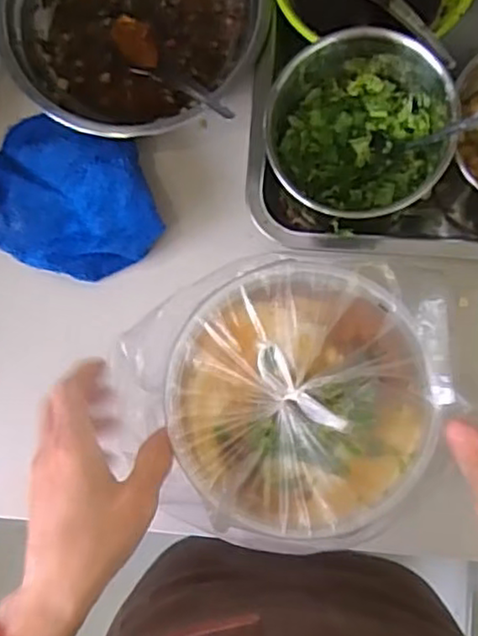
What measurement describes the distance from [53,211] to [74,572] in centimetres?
30.1

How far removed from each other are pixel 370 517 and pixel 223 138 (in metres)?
0.331

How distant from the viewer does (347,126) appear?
50.9 centimetres

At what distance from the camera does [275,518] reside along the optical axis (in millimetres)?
356

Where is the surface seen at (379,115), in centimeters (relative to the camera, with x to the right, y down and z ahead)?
(10.1, -14.6, 50.9)

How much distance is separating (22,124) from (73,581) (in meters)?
0.384

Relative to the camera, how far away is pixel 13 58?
0.517 m

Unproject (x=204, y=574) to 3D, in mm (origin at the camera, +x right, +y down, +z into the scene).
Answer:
(-31, 234, 599)

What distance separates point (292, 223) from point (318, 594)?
0.991ft

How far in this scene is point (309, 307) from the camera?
0.373 meters

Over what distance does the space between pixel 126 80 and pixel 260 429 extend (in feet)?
1.062

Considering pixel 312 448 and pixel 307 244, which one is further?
pixel 307 244

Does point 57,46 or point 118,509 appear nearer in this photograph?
point 118,509

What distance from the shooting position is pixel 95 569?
303 mm

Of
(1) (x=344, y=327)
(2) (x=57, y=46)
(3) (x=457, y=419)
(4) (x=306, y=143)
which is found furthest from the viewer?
(2) (x=57, y=46)

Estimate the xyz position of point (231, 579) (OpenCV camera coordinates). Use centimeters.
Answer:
(-0.7, 23.1, 58.2)

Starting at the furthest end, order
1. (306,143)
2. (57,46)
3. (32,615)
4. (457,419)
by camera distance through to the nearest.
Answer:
1. (57,46)
2. (306,143)
3. (457,419)
4. (32,615)

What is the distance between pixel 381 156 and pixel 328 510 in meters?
0.273

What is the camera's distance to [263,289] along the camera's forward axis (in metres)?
0.378

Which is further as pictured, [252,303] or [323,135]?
[323,135]

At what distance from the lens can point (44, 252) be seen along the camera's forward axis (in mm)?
524

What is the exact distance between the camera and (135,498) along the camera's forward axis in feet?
1.075

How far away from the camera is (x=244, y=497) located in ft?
1.171
